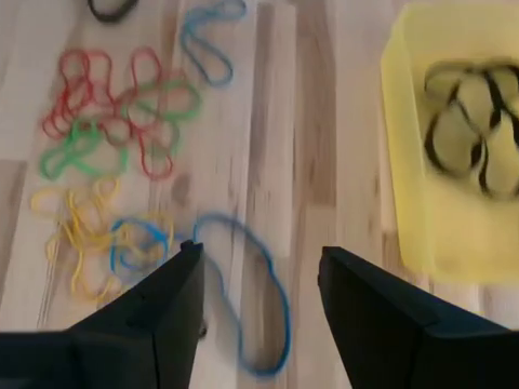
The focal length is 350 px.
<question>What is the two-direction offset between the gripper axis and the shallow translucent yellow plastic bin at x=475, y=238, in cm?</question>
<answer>right by 22.1 and down by 9.9</answer>
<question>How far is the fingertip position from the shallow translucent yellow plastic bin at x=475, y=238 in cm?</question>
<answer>31.6</answer>
